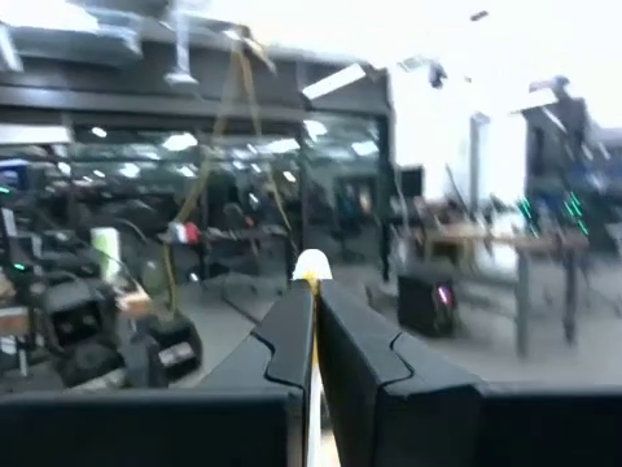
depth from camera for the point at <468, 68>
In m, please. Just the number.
4.482
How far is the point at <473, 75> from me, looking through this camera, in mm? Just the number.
4458
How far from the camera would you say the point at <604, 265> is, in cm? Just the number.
411.9
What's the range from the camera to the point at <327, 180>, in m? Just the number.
5.252
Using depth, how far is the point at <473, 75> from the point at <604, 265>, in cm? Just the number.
222.5
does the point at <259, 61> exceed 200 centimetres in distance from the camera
Yes
